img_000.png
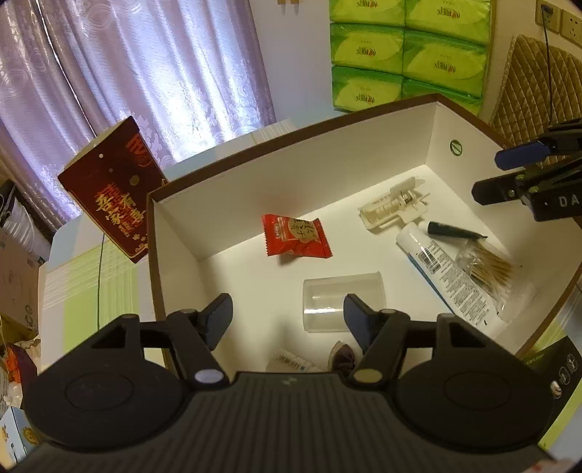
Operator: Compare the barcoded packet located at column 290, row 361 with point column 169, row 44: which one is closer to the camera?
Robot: The barcoded packet located at column 290, row 361
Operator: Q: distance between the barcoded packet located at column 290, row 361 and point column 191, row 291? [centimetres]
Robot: 10.7 cm
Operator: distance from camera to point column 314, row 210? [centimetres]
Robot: 32.6 cm
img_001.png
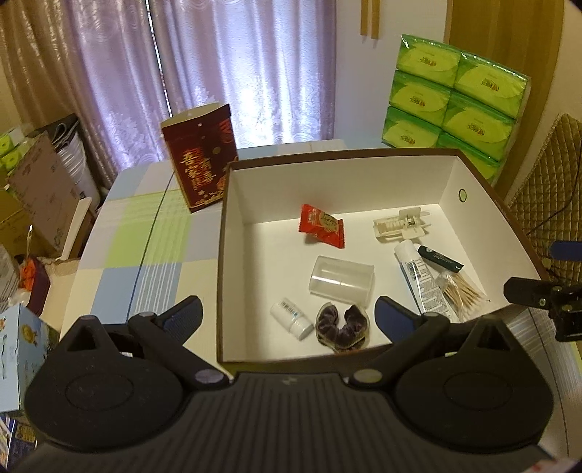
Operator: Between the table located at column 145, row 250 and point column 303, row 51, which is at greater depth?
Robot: Point column 303, row 51
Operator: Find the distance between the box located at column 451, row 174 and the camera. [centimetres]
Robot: 36.9 cm
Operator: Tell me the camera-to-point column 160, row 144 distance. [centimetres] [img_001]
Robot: 129.9 cm
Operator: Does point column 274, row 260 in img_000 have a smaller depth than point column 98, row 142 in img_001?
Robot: Yes
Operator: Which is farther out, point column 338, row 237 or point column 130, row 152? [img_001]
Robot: Point column 130, row 152
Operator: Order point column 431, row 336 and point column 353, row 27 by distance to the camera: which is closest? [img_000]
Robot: Point column 431, row 336
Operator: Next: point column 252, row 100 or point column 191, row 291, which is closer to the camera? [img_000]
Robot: Point column 191, row 291
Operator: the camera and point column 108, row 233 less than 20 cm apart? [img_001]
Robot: No
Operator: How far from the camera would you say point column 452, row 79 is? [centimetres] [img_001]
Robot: 36.5 cm
